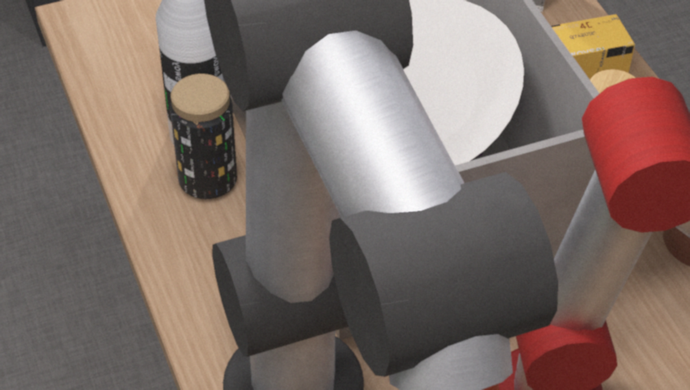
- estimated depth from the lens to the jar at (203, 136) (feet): 4.9
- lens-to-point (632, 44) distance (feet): 5.4
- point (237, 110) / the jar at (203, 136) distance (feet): 0.5
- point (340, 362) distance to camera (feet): 4.5
